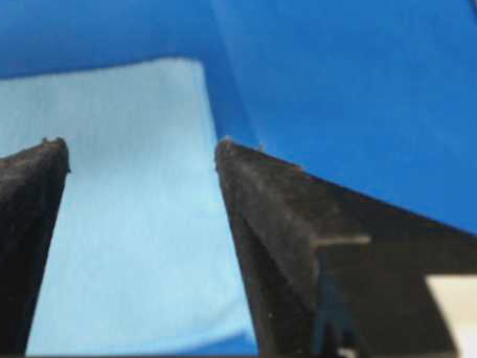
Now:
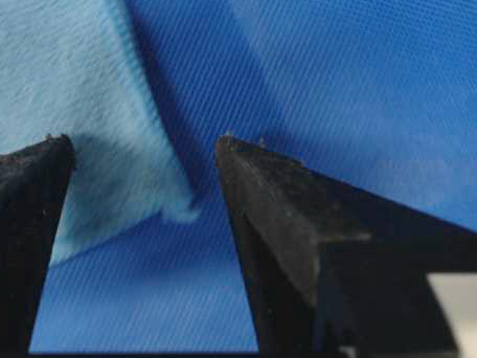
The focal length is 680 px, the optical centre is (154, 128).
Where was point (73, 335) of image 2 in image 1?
out of view
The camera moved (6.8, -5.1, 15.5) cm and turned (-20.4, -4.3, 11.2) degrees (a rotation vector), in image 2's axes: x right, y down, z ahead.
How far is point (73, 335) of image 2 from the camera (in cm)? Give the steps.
Match in image 1: out of view, so can't triangulate
Estimated depth ≈ 17.2 cm
